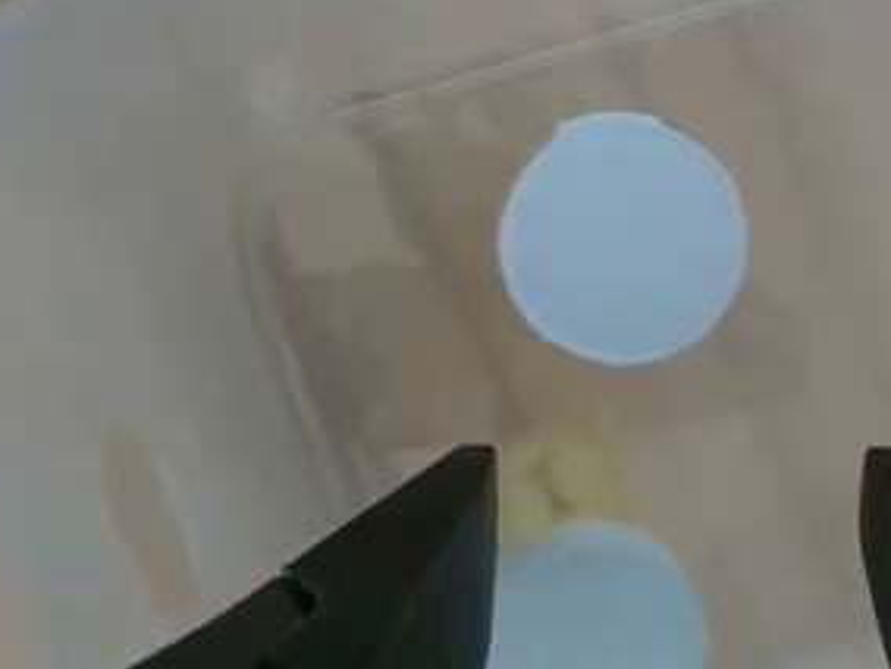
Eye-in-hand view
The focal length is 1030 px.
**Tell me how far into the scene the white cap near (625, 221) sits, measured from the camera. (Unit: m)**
0.108 meters.

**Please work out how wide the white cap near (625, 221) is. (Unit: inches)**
1.0 inches.

